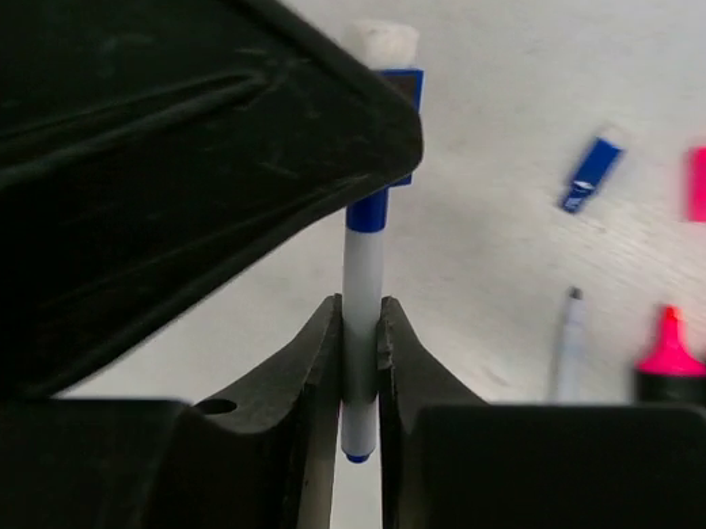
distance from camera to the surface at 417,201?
10.1 in
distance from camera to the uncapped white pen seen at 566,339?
9.1 in
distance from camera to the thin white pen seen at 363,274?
5.0 in
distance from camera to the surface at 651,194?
8.6 in
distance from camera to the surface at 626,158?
8.7 in
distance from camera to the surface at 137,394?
12.8 in
